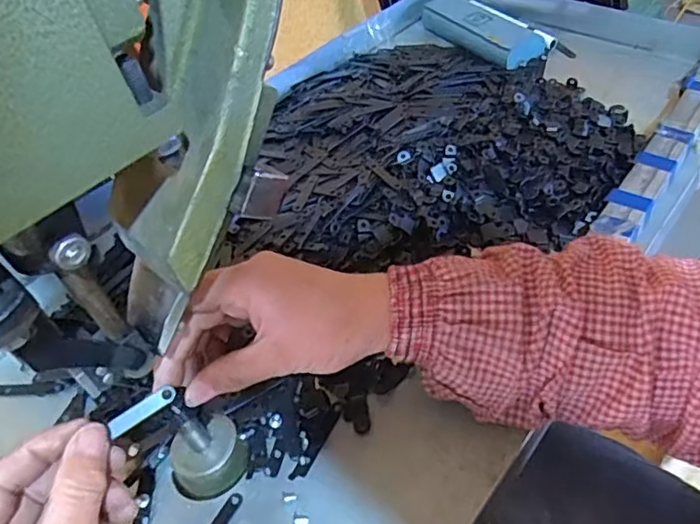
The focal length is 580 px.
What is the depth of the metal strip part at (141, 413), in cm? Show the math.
Edge pixels: (108, 434), (175, 389)
True span ≈ 4.1 cm
Apparent span = √((175 - 108)² + (434 - 389)²) = 81 px
Distance from the camera = focal length · true span / apparent span = 580 · 4.1 / 81 = 29.4 cm
